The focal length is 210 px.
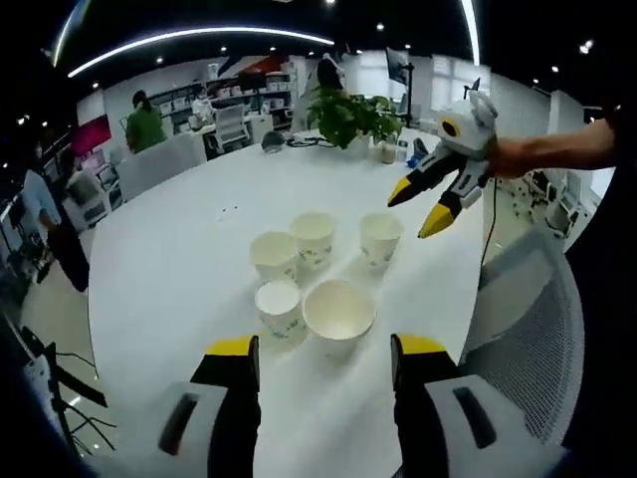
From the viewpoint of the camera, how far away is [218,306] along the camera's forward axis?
31.1cm

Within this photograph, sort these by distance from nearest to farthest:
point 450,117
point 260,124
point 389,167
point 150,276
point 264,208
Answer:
point 450,117 → point 150,276 → point 264,208 → point 389,167 → point 260,124

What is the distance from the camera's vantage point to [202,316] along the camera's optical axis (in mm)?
294

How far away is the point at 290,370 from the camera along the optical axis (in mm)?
237

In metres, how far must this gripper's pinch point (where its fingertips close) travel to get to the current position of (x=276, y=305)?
0.113

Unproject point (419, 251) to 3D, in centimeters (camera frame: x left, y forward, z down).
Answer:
(-19.9, 41.0, 2.6)

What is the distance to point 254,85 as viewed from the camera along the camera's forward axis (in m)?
2.953

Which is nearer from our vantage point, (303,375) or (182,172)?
(303,375)

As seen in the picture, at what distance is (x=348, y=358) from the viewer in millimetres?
250

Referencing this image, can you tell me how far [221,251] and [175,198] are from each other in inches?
17.22

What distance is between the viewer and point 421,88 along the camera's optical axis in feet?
12.177

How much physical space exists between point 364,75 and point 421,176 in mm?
5924

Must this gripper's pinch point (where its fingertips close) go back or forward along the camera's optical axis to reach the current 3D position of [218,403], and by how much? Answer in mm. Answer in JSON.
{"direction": "back", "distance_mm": 77}

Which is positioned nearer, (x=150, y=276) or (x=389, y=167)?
(x=150, y=276)

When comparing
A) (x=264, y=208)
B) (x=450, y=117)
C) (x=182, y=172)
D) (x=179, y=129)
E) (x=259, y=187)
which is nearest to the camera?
(x=450, y=117)

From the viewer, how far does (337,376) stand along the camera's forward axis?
0.231m

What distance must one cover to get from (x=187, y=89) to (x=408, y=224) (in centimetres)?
503.0

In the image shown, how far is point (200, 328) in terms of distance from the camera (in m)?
0.276

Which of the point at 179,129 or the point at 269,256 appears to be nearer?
the point at 269,256

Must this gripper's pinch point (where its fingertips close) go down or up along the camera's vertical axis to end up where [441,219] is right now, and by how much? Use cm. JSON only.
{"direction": "up", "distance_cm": 7.3}

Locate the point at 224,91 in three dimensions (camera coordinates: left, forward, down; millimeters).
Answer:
(2333, 3620, -3454)

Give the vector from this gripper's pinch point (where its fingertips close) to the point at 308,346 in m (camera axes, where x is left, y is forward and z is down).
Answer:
(0.020, 0.142, 0.098)

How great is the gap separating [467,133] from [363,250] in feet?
0.794

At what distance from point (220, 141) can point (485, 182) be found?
309.5cm

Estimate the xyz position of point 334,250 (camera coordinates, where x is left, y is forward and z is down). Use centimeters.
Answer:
(-2.1, 41.7, 2.2)

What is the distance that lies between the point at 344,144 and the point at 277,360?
0.812 metres

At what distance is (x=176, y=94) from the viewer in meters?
2.760
